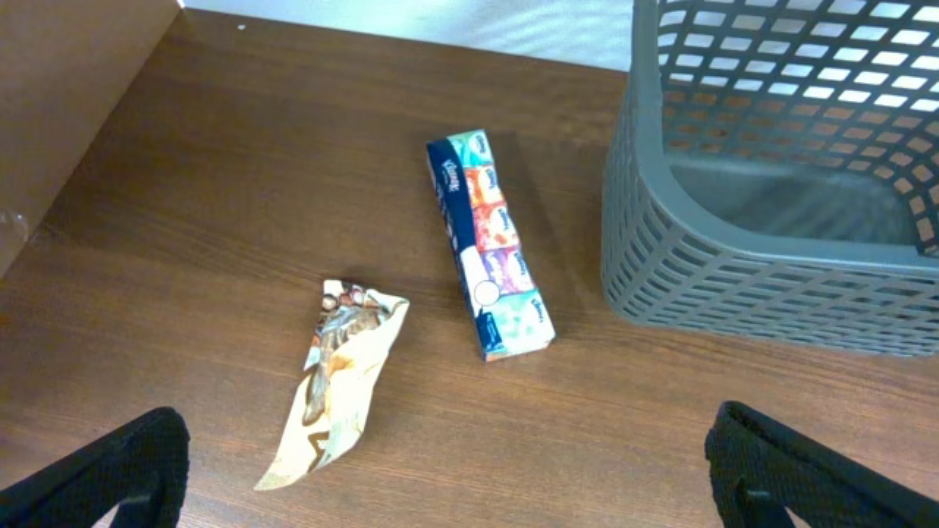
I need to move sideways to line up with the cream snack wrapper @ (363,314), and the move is 11cm to the left.
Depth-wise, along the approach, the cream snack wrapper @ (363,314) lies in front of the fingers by 34cm.
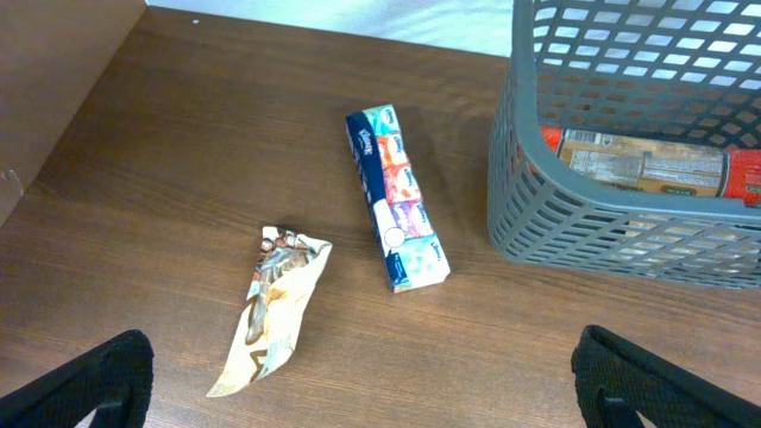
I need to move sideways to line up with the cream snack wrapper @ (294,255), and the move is 11cm to the left.
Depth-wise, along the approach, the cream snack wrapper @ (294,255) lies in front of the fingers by 34cm.
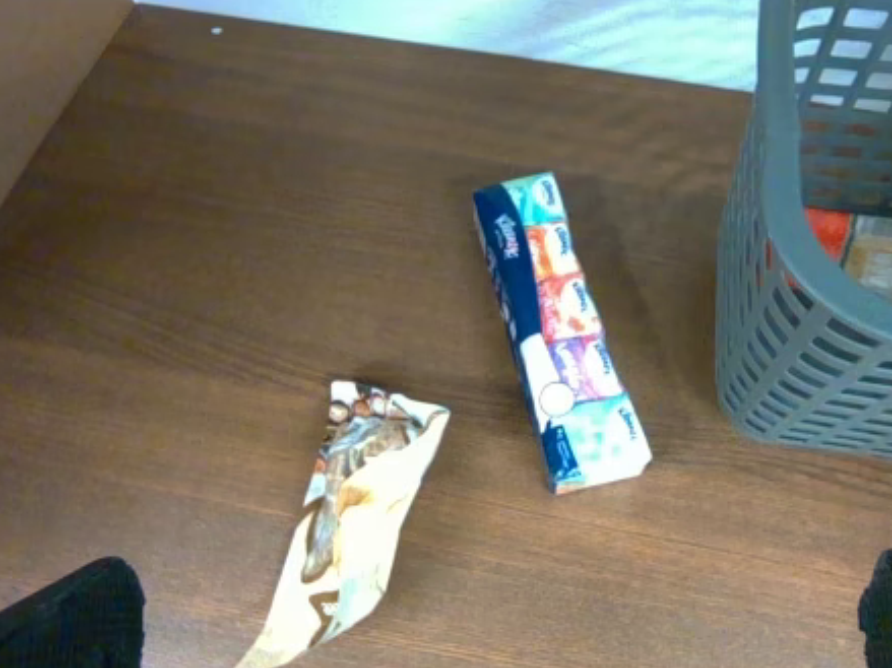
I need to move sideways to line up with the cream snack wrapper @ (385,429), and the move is 11cm to the left.
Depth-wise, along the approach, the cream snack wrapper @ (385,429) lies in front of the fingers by 34cm.
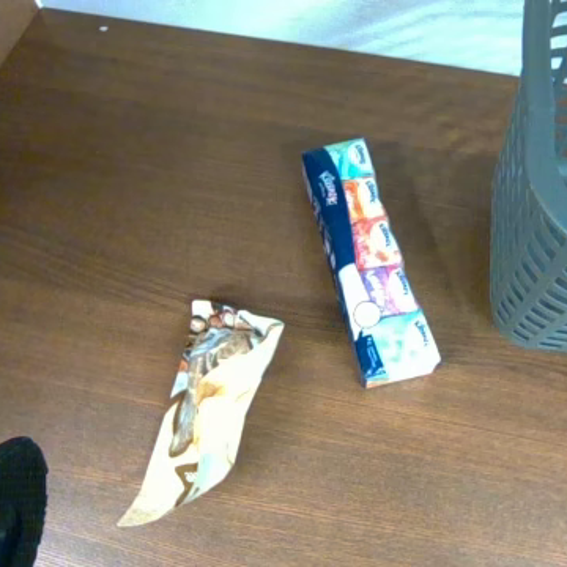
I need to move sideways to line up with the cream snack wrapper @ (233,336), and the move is 11cm to the left.
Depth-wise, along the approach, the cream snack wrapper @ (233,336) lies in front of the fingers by 34cm.
